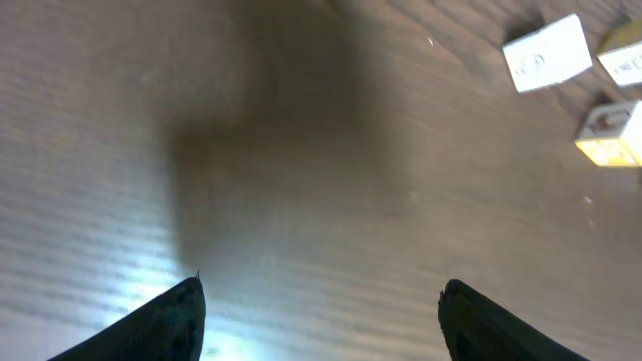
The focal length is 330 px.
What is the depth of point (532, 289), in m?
0.220
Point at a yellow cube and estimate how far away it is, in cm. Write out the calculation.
Position in the image: (609, 139)
Endpoints: (608, 105), (608, 165)
Size in the image = 165 − 105 = 60 px
True size ≈ 4.1 cm
Depth = focal length × true size / size in the image = 330 × 4.1 / 60 = 22.5 cm
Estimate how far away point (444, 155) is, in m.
0.195
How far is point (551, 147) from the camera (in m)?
0.221
